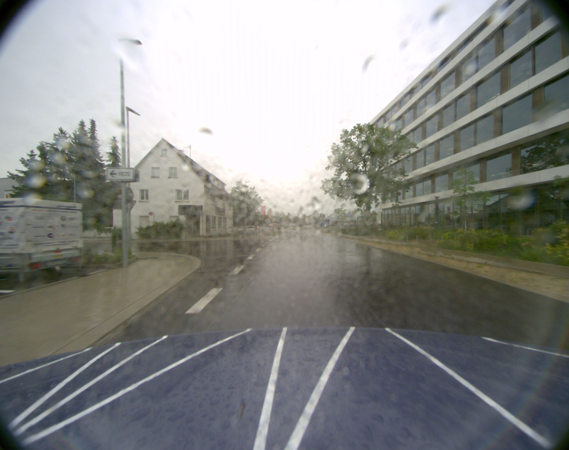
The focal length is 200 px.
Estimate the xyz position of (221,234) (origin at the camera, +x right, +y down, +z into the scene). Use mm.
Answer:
(-9677, 1060, 30252)

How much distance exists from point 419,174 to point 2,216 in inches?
1612

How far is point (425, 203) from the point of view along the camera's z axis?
34876mm

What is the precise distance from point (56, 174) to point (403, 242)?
42616 millimetres

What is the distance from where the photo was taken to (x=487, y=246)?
27.6 ft

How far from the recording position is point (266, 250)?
13447 mm

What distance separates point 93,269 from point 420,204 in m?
43.0

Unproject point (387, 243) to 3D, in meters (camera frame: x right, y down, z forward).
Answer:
(8.18, 1.30, 16.08)

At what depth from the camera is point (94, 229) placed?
8.25m

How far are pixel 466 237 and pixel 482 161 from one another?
914 inches

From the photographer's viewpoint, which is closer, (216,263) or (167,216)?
(216,263)

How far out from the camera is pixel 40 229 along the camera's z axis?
5.36 meters

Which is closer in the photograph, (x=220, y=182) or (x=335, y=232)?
(x=220, y=182)

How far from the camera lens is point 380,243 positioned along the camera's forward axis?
1706cm

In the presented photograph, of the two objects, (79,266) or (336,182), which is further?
(336,182)

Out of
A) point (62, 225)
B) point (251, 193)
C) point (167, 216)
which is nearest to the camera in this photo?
point (62, 225)

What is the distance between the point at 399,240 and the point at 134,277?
52.8 feet

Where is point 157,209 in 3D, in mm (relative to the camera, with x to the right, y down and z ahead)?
(-15352, -2075, 23923)

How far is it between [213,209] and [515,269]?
27.3 metres

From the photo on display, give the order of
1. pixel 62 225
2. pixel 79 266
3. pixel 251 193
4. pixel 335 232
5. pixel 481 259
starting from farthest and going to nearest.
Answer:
pixel 251 193
pixel 335 232
pixel 481 259
pixel 79 266
pixel 62 225

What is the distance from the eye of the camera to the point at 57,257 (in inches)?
227

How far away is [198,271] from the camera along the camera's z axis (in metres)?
7.69

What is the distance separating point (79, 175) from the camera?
988 inches
